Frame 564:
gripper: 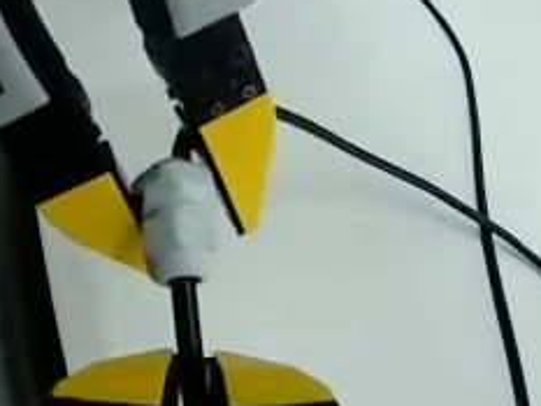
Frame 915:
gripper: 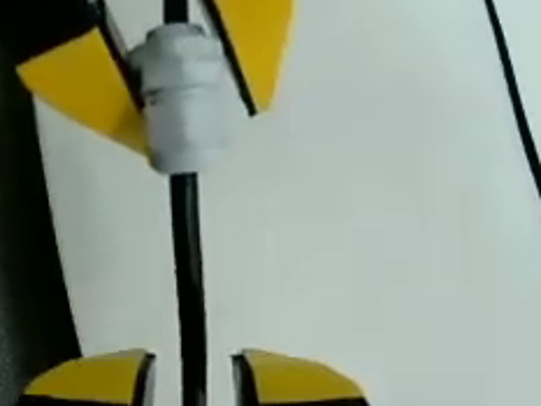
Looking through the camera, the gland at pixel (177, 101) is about 106 millimetres away.
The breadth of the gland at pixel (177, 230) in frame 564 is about 21 millimetres.
